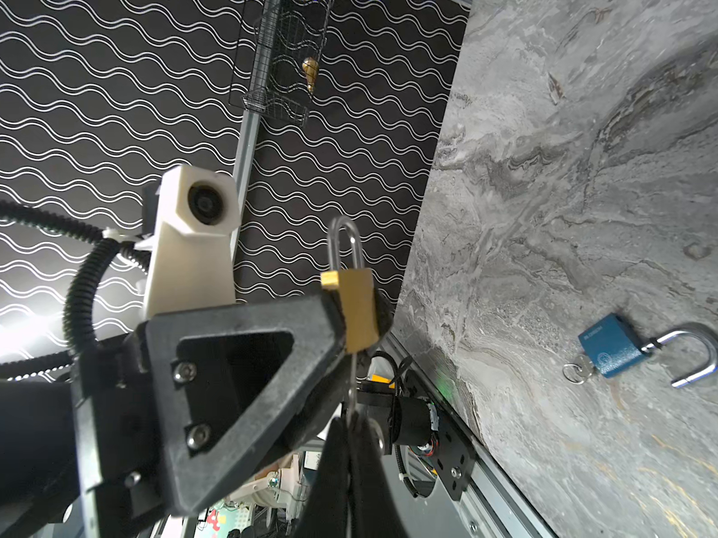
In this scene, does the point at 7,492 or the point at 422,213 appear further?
the point at 422,213

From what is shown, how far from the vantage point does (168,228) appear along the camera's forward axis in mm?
145

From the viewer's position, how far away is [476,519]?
0.357m

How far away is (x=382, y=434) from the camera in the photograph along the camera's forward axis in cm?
40.4

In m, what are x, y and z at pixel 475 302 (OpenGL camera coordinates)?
(0.165, -0.044, -0.437)

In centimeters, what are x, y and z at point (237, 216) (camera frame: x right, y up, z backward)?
(-6.8, 2.7, -16.3)

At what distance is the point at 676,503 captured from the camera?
0.692 ft

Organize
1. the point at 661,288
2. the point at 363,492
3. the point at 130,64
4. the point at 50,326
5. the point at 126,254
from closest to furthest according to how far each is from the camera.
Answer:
1. the point at 363,492
2. the point at 126,254
3. the point at 661,288
4. the point at 130,64
5. the point at 50,326

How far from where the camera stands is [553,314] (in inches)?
12.54

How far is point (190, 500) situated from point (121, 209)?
0.656 meters

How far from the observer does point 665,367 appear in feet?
0.747

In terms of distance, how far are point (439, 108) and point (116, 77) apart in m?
0.662

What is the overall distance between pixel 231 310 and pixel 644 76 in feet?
1.262

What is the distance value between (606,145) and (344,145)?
0.483 m

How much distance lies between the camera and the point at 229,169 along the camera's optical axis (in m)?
0.611

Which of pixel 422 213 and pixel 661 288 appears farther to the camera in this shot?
pixel 422 213

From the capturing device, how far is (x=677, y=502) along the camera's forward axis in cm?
21.0
